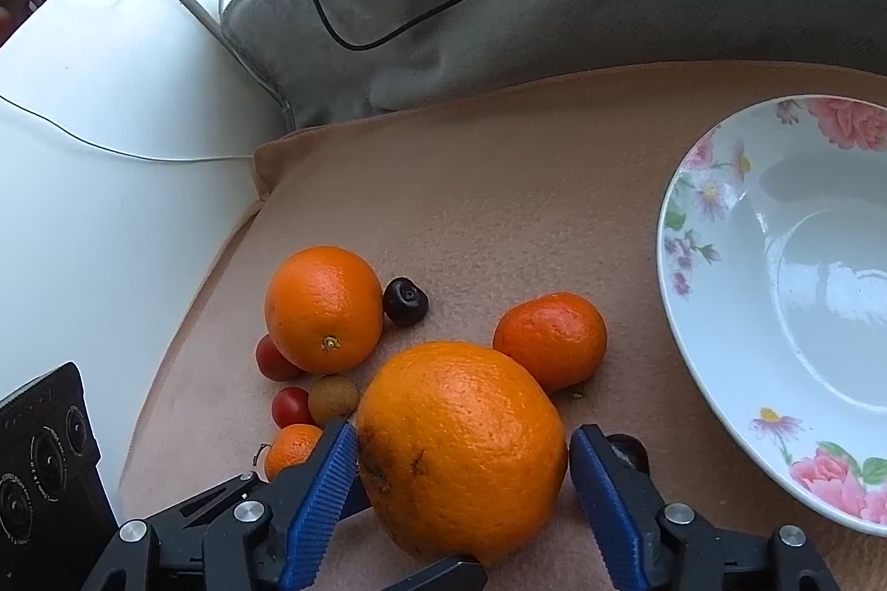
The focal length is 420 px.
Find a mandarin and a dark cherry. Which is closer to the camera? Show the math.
Mandarin: pixel (552, 339), depth ~ 13.4 cm
Dark cherry: pixel (406, 300), depth ~ 20.9 cm
Depths: 13.4 < 20.9
Closer: mandarin
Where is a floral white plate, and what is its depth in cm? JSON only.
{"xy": [681, 221], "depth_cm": 13.4}
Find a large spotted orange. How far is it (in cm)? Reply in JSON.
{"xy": [457, 438], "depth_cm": 10.1}
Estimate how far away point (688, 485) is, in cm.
11.4
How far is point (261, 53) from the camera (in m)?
0.330
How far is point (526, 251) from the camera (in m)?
0.200
